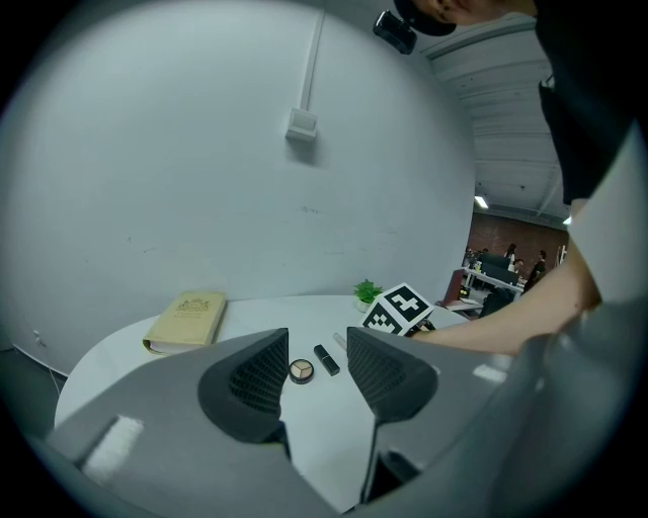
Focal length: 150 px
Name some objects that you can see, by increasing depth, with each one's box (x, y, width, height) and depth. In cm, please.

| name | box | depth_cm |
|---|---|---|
| black and white marker cube | [360, 283, 73, 53] | 19.0 |
| round makeup compact | [289, 359, 25, 25] | 25.5 |
| black lipstick tube | [314, 345, 26, 31] | 28.0 |
| green potted plant | [354, 279, 29, 34] | 48.7 |

